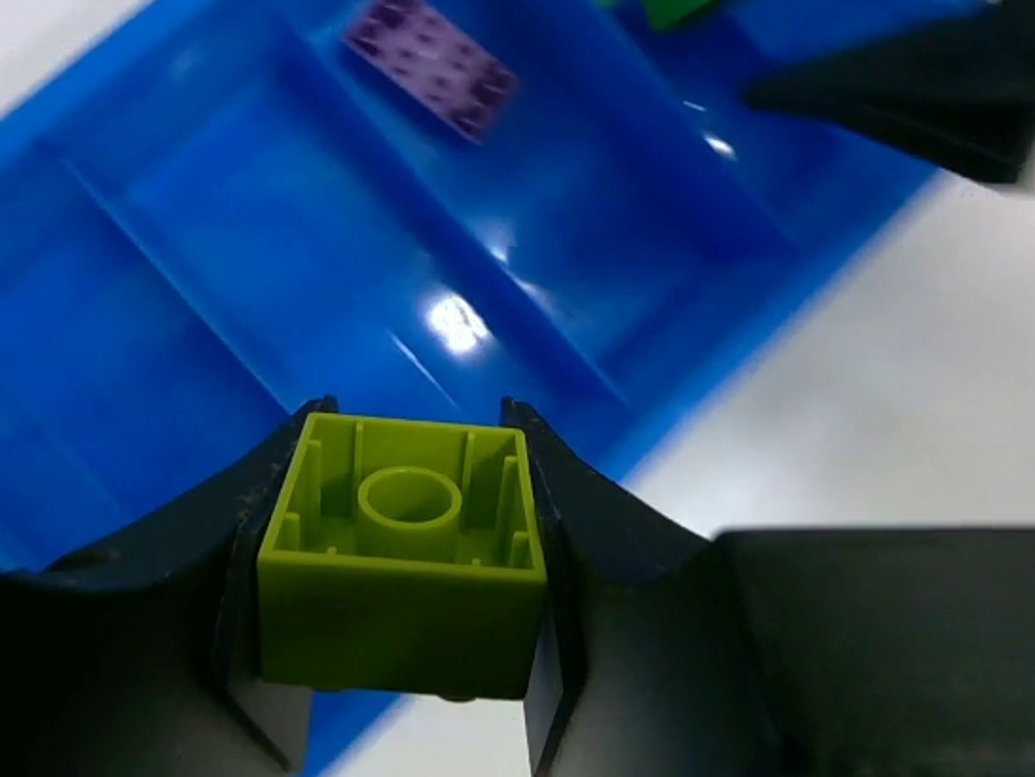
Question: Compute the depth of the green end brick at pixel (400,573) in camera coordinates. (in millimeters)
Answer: 84 millimetres, roughly.

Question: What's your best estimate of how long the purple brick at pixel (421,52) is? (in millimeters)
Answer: 63 millimetres.

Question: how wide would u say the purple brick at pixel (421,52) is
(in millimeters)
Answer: I'd estimate 31 millimetres.

